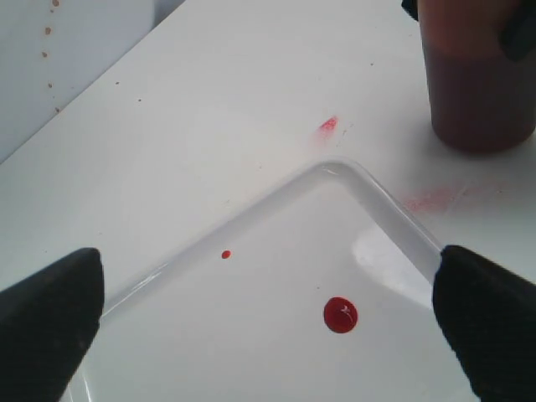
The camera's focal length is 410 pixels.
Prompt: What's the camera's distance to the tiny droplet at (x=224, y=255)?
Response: Estimated at 31.0 cm.

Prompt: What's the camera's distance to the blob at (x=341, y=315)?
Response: Estimated at 26.3 cm.

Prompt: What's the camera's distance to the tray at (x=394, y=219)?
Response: Estimated at 28.7 cm.

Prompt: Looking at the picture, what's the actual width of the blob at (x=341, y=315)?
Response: Best guess: 2.2 cm.

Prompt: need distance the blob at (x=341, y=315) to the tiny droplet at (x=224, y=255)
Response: roughly 9.6 cm

